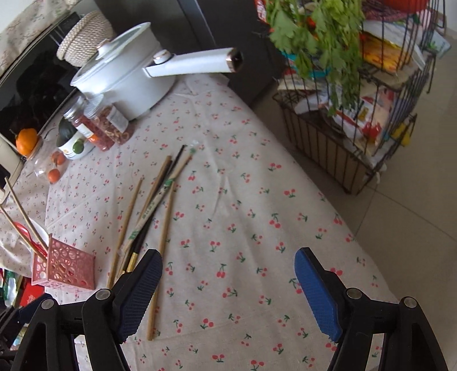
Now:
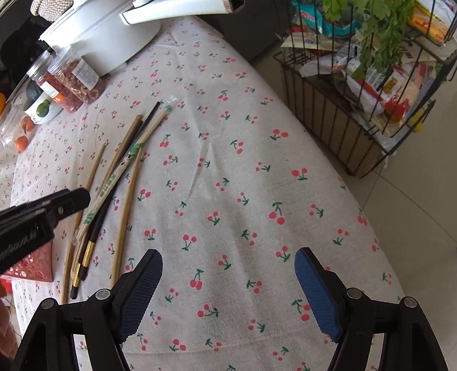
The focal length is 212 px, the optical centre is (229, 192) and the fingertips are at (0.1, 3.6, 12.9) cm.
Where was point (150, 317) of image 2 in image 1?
[185, 305]
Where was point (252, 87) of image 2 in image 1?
[254, 131]
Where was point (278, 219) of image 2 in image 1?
[275, 225]
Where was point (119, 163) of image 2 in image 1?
[157, 193]
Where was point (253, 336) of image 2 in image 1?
[262, 308]
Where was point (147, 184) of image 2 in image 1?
[180, 208]
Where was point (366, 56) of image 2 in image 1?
[333, 99]
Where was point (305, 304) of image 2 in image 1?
[298, 283]
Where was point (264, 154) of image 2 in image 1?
[265, 181]
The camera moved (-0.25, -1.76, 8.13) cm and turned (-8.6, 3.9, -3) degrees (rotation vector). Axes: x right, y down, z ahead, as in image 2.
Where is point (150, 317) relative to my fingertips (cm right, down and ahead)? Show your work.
In image 1: (185, 305)
Lens distortion: too large to triangulate
Depth by eye ≈ 16.3 cm
Right of the camera ≈ -7.4 cm
Down from the camera ≈ 11.8 cm
Offset = (right, down, depth) - fingertips = (-7.4, 11.8, 16.3) - (0.1, 3.6, 12.9) = (-7.5, 8.2, 3.4) cm
Between the fingers? no
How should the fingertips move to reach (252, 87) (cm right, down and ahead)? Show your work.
In image 1: (254, 131)
Lens distortion: too large to triangulate
Depth by eye ≈ 22.5 cm
Right of the camera ≈ 2.6 cm
Down from the camera ≈ -12.2 cm
Offset = (right, down, depth) - fingertips = (2.6, -12.2, 22.5) - (0.1, 3.6, 12.9) = (2.5, -15.8, 9.6) cm
Between the fingers? no
